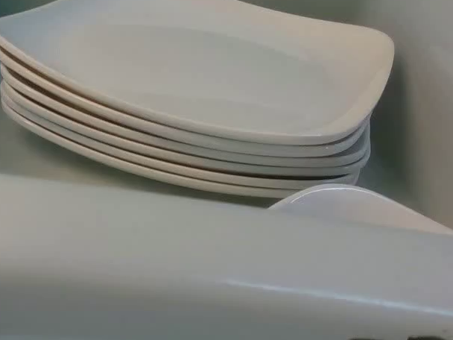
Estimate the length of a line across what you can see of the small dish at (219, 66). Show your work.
True span: about 23.3 cm
Opposite edges: (26, 11), (374, 105)
Apparent span = sqrt((374 - 26)^2 + (105 - 11)^2) = 360 px
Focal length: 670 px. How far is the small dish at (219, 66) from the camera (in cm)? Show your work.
Depth = focal length * true span / apparent span = 670 * 23.3 / 360 = 43.4 cm
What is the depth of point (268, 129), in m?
0.362
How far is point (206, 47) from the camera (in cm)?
46.9
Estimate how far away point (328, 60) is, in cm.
47.0
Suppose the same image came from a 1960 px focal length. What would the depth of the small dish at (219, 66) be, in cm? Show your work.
Depth = focal length * true span / apparent span = 1960 * 23.3 / 360 = 126.9 cm
